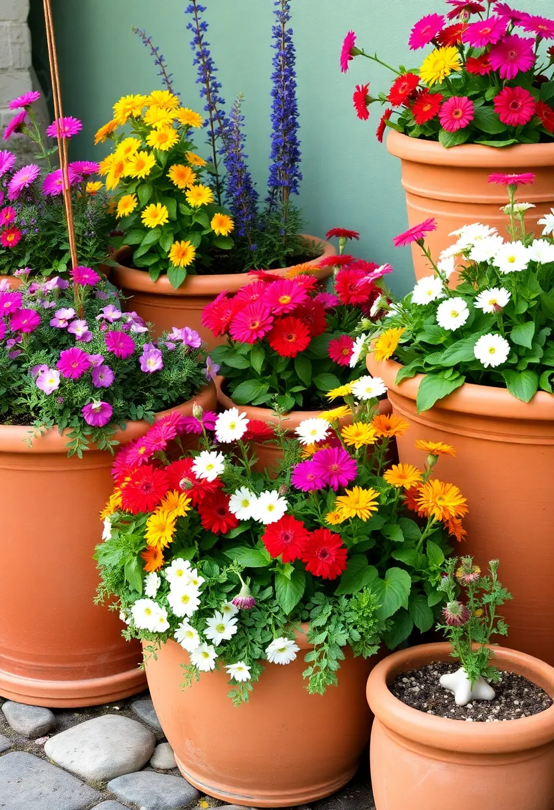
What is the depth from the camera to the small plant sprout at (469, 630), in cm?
175.1
